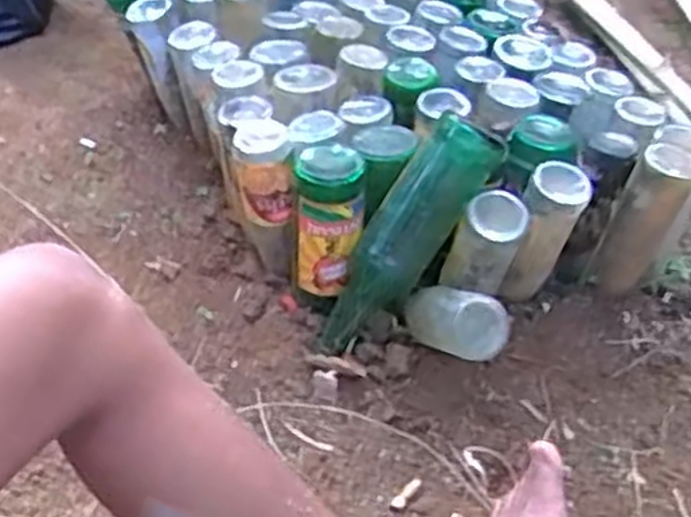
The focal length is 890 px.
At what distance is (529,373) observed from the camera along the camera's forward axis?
92.1 centimetres

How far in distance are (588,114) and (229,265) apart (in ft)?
1.445

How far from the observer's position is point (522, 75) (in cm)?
101.4

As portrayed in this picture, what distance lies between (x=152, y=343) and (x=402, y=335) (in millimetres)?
379

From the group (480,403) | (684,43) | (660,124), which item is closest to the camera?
(480,403)

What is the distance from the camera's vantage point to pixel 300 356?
91.2 cm

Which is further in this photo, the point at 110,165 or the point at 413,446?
the point at 110,165

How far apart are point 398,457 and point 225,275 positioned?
311mm

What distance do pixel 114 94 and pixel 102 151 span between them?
13.9 centimetres

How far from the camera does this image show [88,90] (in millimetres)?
1315

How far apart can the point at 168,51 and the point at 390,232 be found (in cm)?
43.5

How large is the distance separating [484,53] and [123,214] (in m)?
0.482

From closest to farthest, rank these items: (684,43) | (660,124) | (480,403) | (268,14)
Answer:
1. (480,403)
2. (660,124)
3. (268,14)
4. (684,43)

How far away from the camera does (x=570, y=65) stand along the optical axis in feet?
3.437

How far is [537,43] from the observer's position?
41.91 inches

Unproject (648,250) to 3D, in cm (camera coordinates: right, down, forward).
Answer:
(33.2, -0.9, 98.7)

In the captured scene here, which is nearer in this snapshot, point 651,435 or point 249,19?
point 651,435

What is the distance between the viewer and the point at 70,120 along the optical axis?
127.2 centimetres

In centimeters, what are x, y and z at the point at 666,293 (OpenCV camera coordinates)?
(37.1, 4.0, 104.5)

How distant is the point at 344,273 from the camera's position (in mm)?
900

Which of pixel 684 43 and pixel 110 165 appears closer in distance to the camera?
pixel 110 165

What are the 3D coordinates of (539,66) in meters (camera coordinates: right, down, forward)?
(0.226, -0.223, 1.034)

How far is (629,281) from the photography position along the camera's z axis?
3.346 ft
